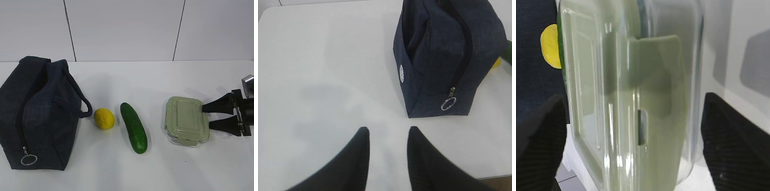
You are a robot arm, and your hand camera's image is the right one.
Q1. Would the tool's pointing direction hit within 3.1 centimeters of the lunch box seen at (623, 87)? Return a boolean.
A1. true

